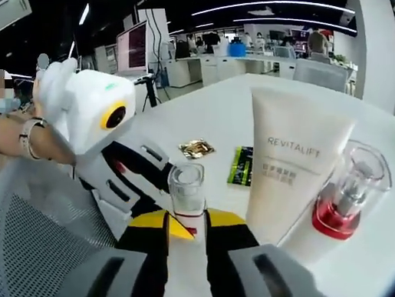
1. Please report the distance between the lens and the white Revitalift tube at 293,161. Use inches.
3.1 inches.
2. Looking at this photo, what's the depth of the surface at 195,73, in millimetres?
3493 millimetres.
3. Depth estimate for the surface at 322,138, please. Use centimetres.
6.4 centimetres.
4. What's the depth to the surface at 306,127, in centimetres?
6.9 centimetres.
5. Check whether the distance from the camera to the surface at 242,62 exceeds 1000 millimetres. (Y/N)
Y.
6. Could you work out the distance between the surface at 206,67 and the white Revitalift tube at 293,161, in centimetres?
310.4 centimetres.
